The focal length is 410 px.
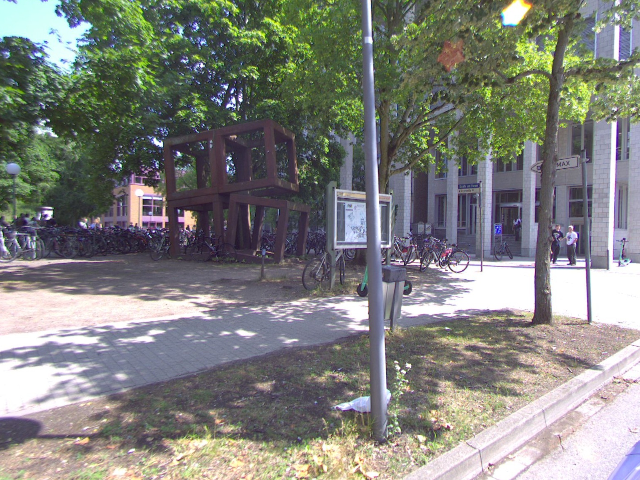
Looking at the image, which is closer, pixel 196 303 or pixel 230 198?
pixel 196 303

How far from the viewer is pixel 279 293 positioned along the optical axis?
825cm

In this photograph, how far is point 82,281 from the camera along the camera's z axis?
8.99 metres

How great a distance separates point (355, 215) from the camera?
921 cm

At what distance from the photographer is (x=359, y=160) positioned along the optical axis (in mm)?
33284

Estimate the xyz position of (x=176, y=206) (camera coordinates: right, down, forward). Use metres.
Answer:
(-5.25, -1.18, 15.08)

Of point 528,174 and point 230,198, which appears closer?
point 230,198

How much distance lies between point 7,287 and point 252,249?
8894 mm

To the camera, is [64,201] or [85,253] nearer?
[85,253]

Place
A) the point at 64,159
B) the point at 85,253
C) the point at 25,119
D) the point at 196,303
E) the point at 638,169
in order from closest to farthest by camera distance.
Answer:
the point at 196,303 → the point at 25,119 → the point at 85,253 → the point at 638,169 → the point at 64,159

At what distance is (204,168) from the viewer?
56.4 ft

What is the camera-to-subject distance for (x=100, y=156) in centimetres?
1865

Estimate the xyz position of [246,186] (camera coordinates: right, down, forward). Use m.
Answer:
(-2.50, -1.78, 14.07)

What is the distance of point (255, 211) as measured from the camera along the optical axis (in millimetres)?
16126

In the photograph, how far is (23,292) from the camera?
7432mm

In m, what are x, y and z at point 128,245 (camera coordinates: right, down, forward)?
(-8.59, 0.22, 18.56)

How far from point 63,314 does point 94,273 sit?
4886mm

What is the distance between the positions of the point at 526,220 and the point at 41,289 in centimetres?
2474

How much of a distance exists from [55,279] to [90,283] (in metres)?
0.99

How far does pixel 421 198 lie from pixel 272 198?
21213 mm

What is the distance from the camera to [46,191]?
43883mm

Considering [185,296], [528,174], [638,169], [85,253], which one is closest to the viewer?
[185,296]

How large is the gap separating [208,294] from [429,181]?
3178 cm
